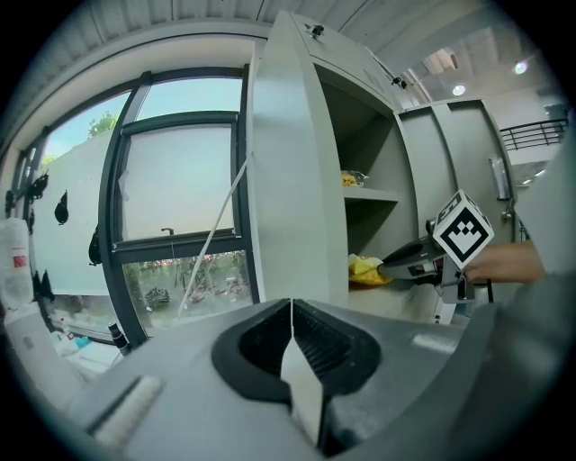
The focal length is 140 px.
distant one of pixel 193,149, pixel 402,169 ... pixel 193,149
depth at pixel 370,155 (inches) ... 13.2
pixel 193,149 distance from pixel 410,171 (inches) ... 41.5
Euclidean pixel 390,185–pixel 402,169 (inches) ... 2.1
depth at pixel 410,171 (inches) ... 9.3
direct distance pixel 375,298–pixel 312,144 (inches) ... 11.0
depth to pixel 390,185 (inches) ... 11.8
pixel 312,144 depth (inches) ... 5.1
